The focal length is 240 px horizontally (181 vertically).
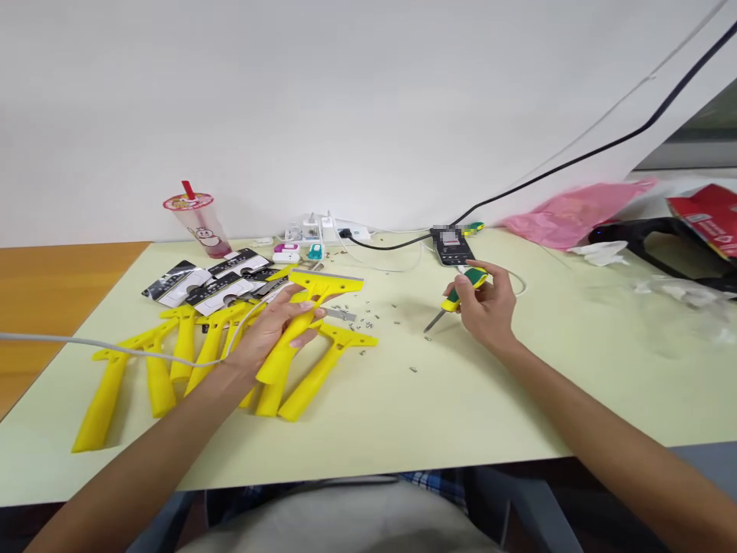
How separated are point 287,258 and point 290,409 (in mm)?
382

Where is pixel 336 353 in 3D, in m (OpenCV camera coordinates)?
(-0.052, 0.161, 0.375)

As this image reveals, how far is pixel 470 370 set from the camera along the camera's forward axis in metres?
0.398

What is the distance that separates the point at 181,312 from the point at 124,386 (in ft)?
0.522

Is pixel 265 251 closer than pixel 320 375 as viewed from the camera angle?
No

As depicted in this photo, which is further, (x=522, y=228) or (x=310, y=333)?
(x=522, y=228)

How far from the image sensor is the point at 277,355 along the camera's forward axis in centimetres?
27.6

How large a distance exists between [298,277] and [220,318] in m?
0.209

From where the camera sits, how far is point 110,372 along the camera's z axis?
303 mm

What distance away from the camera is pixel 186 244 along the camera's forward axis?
0.643 m

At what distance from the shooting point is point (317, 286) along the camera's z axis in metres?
0.314

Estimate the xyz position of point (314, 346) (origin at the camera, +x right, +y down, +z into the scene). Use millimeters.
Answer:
(-89, 149, 380)

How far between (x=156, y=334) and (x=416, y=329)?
44.6 centimetres

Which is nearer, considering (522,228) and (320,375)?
(320,375)

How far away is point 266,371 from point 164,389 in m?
0.176

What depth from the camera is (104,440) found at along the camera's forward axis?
251mm

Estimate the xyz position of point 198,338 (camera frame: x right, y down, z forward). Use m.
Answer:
(-0.293, 0.143, 0.374)

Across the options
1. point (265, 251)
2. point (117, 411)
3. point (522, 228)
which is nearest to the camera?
point (117, 411)

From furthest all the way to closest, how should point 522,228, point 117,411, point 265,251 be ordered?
point 522,228, point 265,251, point 117,411

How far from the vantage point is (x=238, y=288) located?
440 millimetres

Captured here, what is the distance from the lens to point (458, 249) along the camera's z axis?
0.619 m

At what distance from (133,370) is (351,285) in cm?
38.7

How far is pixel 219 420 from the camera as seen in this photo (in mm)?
254
